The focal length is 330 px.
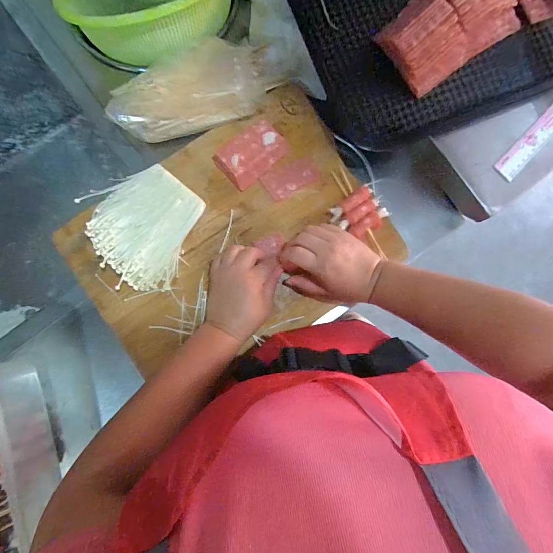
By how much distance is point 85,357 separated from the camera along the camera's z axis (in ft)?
1.462

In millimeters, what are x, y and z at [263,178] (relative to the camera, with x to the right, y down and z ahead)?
(-19, -130, 450)

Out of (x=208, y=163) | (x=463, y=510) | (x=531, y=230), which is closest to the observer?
(x=463, y=510)

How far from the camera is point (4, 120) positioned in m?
0.662

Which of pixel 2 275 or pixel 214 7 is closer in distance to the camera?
pixel 214 7

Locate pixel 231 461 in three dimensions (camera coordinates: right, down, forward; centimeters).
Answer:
(-2.4, 9.9, 16.8)

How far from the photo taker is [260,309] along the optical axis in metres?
0.390

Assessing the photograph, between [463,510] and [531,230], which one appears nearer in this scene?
[463,510]

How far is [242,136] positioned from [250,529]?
425mm

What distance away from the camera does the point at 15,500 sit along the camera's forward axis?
32.9 centimetres

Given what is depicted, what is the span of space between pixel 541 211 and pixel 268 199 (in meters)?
1.424

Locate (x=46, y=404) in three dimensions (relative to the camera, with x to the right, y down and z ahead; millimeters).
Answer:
(-311, 173, 424)

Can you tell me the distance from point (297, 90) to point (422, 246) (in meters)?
0.299

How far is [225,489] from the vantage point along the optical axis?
157 millimetres

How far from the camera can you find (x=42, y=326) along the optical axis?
45.2 centimetres

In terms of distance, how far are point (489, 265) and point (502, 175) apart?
1.251m

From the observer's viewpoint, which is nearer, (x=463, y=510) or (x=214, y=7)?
(x=463, y=510)

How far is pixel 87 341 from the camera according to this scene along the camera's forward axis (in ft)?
1.471

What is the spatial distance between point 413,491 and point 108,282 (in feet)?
1.371

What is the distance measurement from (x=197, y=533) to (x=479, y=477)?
130 mm

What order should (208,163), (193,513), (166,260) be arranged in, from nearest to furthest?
1. (193,513)
2. (166,260)
3. (208,163)

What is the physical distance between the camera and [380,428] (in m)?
0.166

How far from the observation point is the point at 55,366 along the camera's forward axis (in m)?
0.444
